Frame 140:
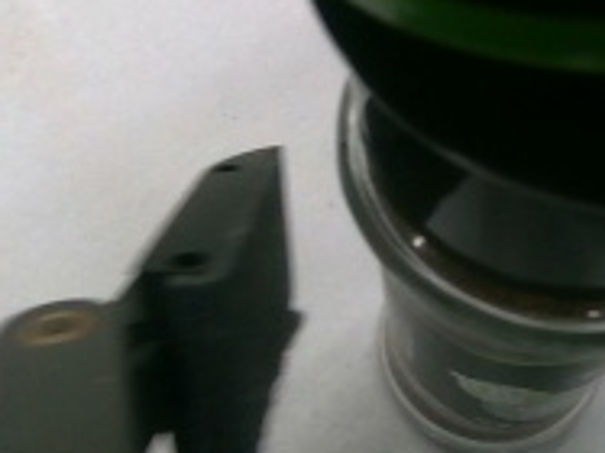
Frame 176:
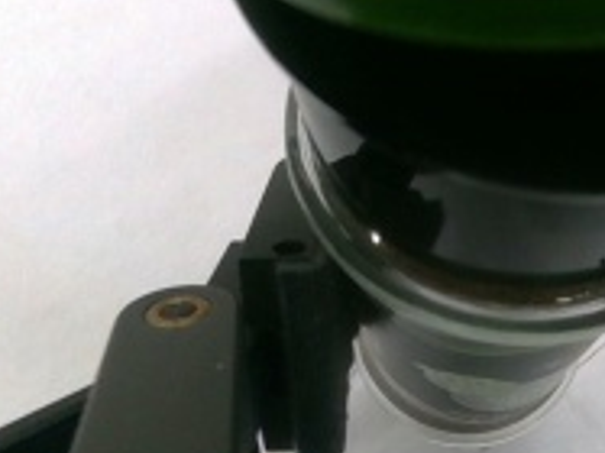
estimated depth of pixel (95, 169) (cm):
19.5
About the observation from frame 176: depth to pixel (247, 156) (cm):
19.2
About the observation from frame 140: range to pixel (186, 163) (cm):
16.1
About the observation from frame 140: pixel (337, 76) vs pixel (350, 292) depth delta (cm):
2.3
